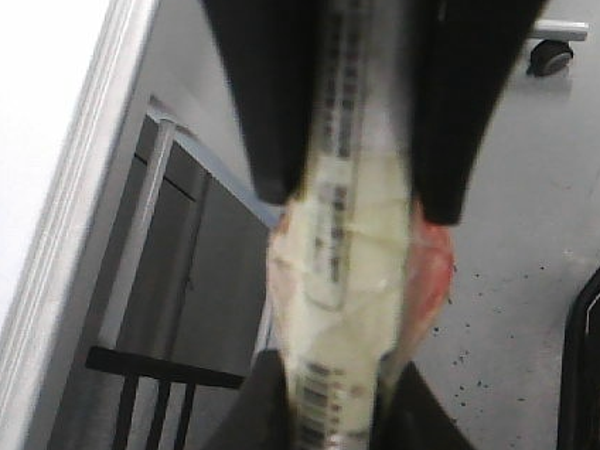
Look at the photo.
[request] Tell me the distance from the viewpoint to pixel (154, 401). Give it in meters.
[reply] 0.425 meters
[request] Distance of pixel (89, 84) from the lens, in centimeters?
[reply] 28.6 centimeters
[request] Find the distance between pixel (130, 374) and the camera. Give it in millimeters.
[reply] 399 millimeters
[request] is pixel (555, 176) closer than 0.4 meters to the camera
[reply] nope
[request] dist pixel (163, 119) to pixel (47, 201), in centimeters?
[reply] 13.7 centimeters
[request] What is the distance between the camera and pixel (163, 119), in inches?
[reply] 15.7 inches
